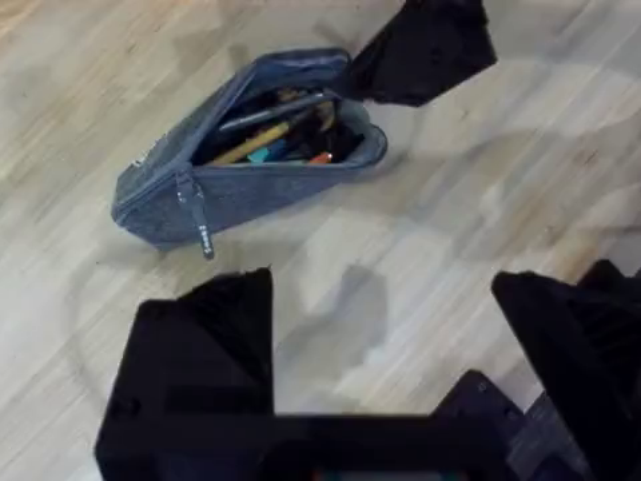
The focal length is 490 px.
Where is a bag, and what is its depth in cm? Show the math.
Location: (184, 199)
Opposite edges: (266, 55), (337, 182)
Apparent size = sqrt((337 - 266)**2 + (182 - 55)**2) = 145 px
Real size ~ 11.1 cm
Depth = focal length * real size / apparent size = 490 * 11.1 / 145 = 37.5 cm
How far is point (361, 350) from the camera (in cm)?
45.2
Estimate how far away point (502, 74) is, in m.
0.488
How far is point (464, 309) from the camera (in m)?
0.467
